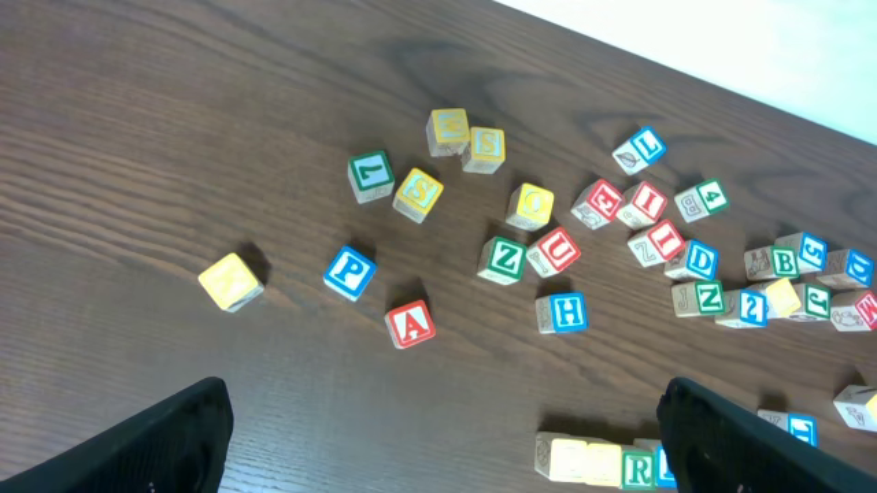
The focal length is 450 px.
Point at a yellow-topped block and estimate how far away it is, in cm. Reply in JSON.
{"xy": [229, 281], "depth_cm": 31.6}
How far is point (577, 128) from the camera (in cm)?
44.4
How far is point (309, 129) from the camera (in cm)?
38.6
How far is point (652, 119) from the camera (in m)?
0.466
